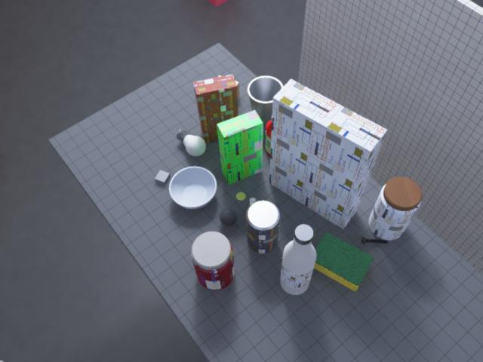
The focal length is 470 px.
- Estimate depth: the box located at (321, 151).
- ~34.4 inches.
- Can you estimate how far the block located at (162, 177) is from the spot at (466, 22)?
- ~30.9 inches.
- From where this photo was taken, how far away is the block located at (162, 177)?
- ~43.4 inches.
